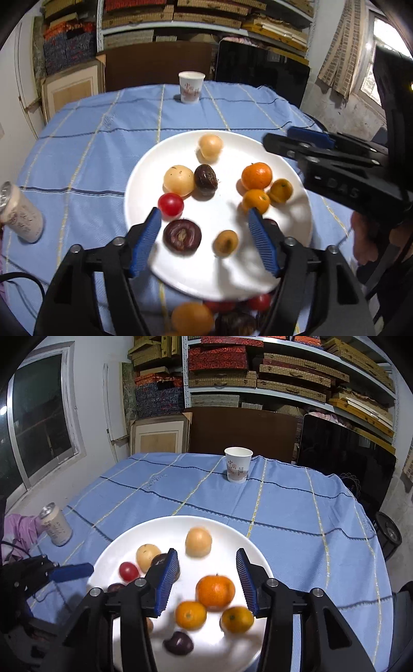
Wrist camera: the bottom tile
**Question:** Is the spot at x=275, y=452 nearer to the point the photo was taken from than the spot at x=228, y=456?
**Answer:** No.

**Question:** Find the depth of the biggest orange at x=215, y=591. No need to be exact.
**Answer:** 157 mm.

**Question:** Estimate the camera's range to the spot at x=342, y=530. No need to be exact.
**Answer:** 247 mm.

**Question:** 700 mm — is the spot at x=181, y=513 closer than that to the camera?
**Answer:** Yes.

**Question:** Straight-line distance, the spot at x=293, y=411 to the biggest orange at x=215, y=591? No need to be exact.
**Answer:** 1292 mm.

**Question:** Would you say the spot at x=179, y=583 is behind the spot at x=293, y=411, depth-wise, from the camera's view?
**Answer:** No.

**Question:** Compute the depth of the spot at x=242, y=430 in camera coordinates. No need to be exact.
**Answer:** 1069 mm.

**Question:** distance from the spot at x=179, y=583 to the spot at x=228, y=456? No need to be exact.
**Answer:** 310 mm.

